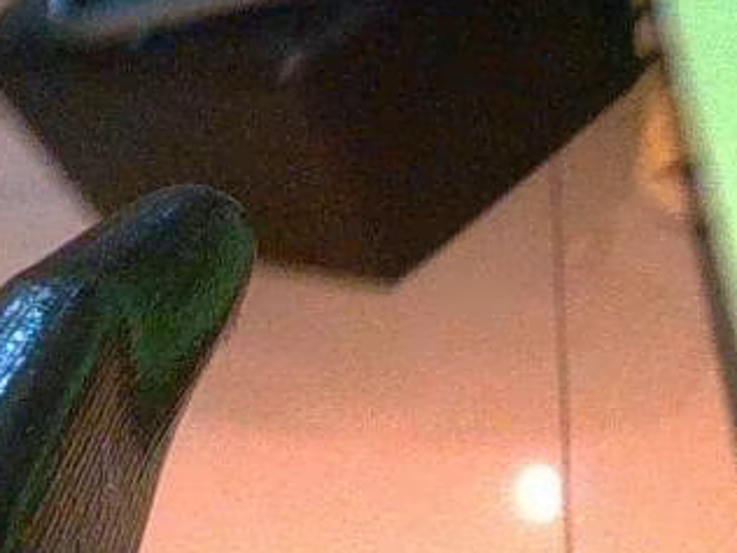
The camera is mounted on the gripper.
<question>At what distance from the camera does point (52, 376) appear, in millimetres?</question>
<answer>69 millimetres</answer>
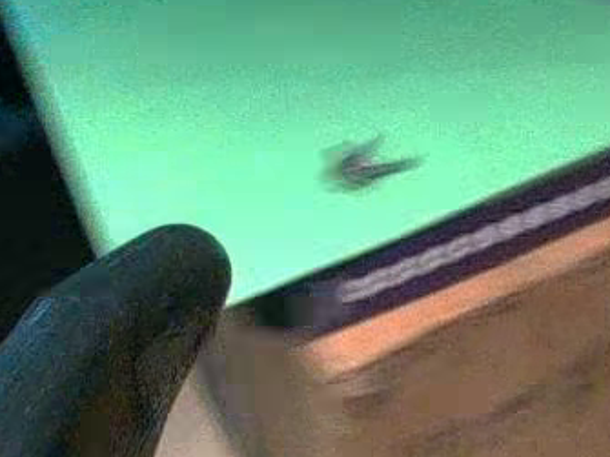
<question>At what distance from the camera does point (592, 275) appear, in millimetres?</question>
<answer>428 millimetres</answer>
